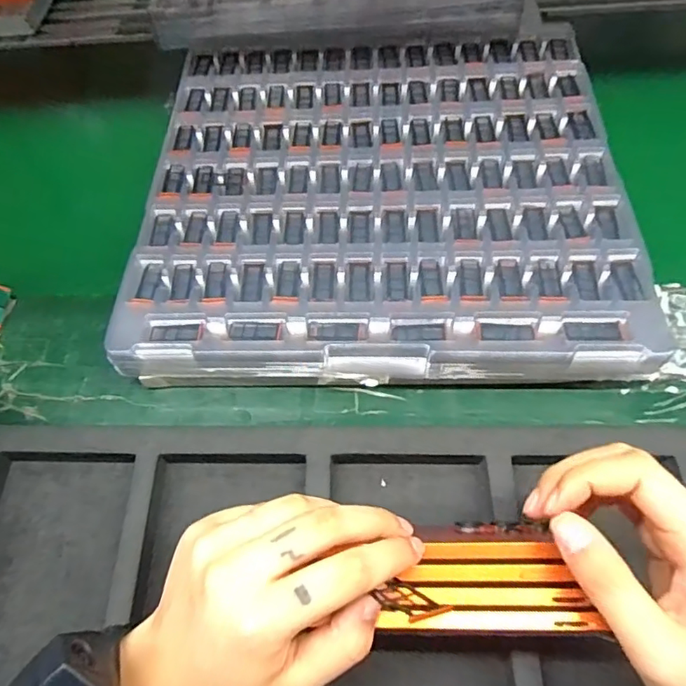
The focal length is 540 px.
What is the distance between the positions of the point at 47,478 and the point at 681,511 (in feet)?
1.255

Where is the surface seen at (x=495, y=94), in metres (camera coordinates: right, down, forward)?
(0.145, -0.236, 0.528)

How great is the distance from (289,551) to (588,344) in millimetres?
250

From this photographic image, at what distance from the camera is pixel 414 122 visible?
0.507 m

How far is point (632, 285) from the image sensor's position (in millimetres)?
404

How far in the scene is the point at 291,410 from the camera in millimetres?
411

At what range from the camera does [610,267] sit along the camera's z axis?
16.18 inches

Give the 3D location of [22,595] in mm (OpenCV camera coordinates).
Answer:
(-208, 163, 340)

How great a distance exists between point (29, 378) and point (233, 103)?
320mm

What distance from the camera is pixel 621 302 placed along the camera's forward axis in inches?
15.51

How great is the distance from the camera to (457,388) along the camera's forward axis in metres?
0.410

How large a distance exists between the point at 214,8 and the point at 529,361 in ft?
1.646

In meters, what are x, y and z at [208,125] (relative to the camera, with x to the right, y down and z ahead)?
(-0.129, -0.207, 0.518)

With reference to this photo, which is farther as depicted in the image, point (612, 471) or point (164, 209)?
point (164, 209)

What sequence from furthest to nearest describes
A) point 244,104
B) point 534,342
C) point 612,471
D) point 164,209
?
point 244,104
point 164,209
point 534,342
point 612,471

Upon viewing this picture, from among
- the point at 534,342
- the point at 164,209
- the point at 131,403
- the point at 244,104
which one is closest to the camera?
the point at 534,342

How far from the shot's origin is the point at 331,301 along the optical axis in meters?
0.401

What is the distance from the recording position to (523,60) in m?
0.547

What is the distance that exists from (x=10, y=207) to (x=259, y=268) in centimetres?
89.7

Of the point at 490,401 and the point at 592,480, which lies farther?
the point at 490,401

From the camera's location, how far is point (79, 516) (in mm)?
365

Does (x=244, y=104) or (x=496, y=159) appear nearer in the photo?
(x=496, y=159)

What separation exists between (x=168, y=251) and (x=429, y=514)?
0.923ft
